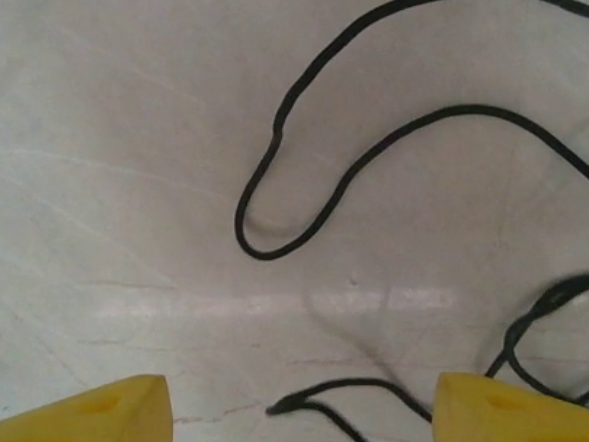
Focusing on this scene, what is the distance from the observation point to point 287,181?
0.117m

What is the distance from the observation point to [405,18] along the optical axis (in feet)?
0.328

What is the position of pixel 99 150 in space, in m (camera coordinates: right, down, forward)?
(-0.041, -0.015, 0.120)

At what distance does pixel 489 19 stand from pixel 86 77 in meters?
0.078

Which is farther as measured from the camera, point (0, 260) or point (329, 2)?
point (0, 260)

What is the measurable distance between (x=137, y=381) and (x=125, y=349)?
5.7 centimetres

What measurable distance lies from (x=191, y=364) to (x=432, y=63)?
89 millimetres

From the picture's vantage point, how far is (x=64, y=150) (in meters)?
0.121

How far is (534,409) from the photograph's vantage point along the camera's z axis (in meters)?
0.078

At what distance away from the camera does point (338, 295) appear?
4.99 inches

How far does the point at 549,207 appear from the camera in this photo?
111 millimetres

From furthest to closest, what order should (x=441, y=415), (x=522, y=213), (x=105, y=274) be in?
(x=105, y=274) → (x=522, y=213) → (x=441, y=415)

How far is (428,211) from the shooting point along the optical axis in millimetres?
115

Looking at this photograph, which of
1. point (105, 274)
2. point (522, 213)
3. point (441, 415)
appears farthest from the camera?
point (105, 274)

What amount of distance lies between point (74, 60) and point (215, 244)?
0.157 feet

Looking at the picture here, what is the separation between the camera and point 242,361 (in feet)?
0.453

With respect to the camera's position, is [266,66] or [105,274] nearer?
[266,66]

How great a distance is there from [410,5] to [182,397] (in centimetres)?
10.5

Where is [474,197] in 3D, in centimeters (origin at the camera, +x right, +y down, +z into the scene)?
(3.5, -0.5, 11.3)

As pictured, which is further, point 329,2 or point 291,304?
point 291,304

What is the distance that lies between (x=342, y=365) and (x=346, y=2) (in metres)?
0.080

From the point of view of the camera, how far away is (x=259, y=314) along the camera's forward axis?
0.432ft

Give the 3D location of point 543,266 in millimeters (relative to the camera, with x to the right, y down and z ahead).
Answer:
(51, 9, 117)
